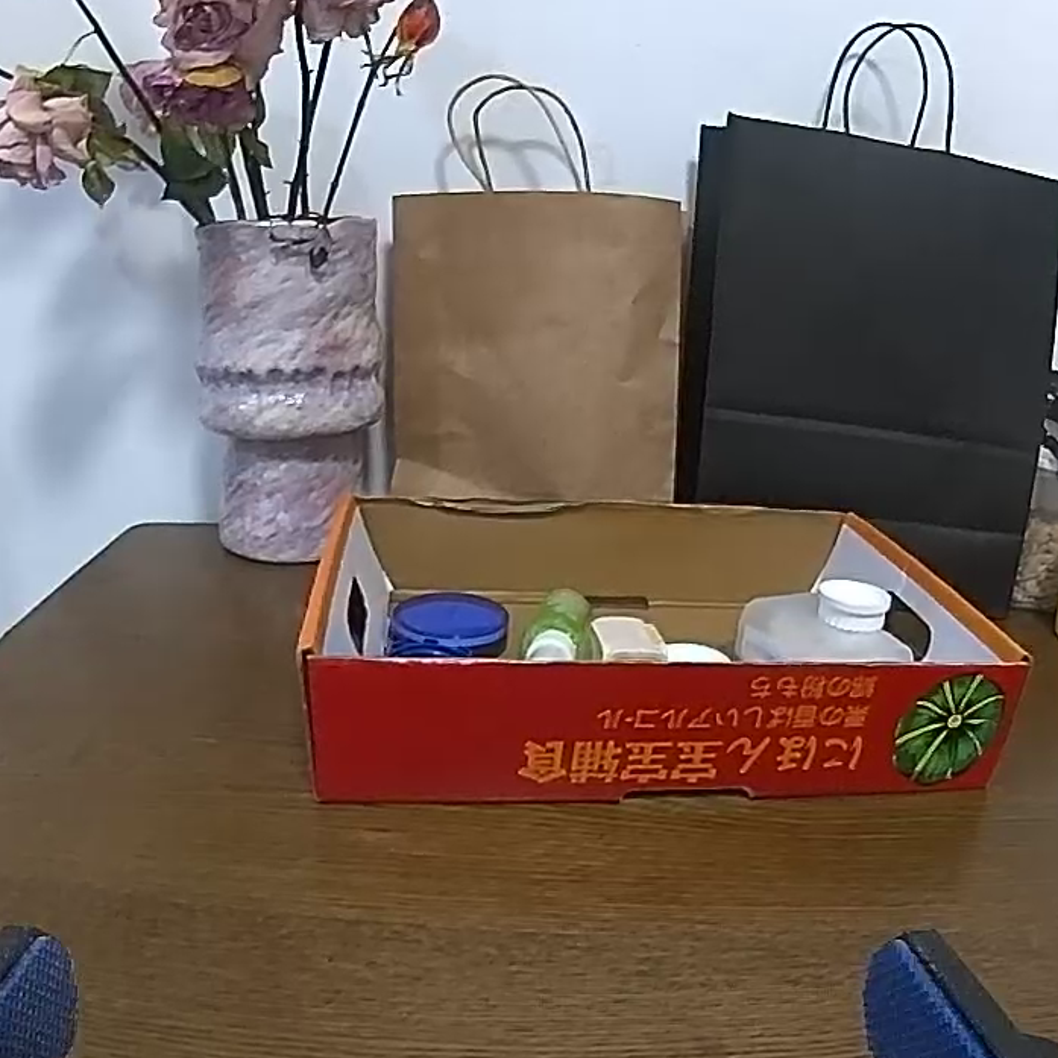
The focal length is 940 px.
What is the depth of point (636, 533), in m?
0.571
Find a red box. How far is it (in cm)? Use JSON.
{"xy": [393, 727], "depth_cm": 37.0}
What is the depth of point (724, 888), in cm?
34.3
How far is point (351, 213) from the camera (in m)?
0.636
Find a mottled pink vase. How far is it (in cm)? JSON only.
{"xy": [292, 295], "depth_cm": 54.9}
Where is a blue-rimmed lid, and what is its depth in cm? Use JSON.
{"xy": [436, 624], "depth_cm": 51.2}
